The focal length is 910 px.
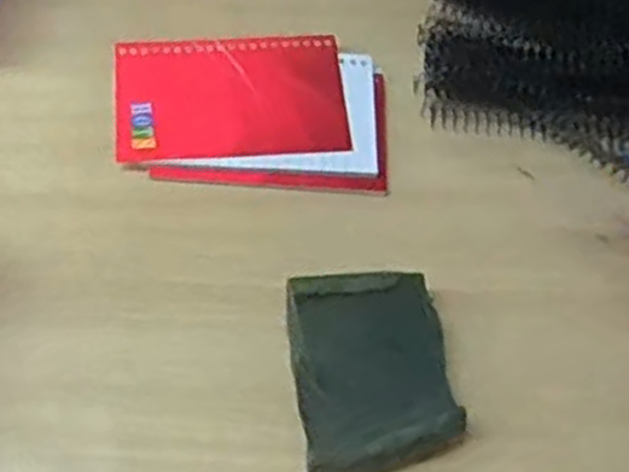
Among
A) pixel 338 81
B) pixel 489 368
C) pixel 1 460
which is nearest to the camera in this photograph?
pixel 1 460

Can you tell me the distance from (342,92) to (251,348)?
164 millimetres

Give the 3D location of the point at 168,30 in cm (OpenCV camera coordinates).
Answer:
(-9.3, -13.0, 56.7)

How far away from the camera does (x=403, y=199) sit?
0.531m

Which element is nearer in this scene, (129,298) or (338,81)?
(129,298)

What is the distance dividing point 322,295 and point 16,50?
0.833ft

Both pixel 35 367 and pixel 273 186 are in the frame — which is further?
pixel 273 186

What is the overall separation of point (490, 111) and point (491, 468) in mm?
207

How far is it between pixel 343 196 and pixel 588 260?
14.0cm

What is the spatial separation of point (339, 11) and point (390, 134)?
0.095 meters

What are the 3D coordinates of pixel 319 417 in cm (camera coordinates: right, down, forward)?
(0.1, 8.4, 44.2)

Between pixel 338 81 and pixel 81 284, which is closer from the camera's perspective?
pixel 81 284

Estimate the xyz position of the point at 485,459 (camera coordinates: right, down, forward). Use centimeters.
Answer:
(8.3, 10.9, 47.7)

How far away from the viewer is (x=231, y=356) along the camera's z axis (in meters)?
0.480

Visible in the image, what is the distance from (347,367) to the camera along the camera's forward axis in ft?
1.469

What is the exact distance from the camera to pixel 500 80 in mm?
561

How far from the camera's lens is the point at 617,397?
1.636 feet

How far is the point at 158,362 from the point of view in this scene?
476 millimetres

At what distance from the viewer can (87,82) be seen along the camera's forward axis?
1.799 ft

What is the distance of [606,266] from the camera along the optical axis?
1.733ft

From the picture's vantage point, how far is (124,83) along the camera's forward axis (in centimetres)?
52.9

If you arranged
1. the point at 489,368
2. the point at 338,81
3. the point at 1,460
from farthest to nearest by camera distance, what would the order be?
the point at 338,81 → the point at 489,368 → the point at 1,460

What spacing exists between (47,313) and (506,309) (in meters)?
0.244
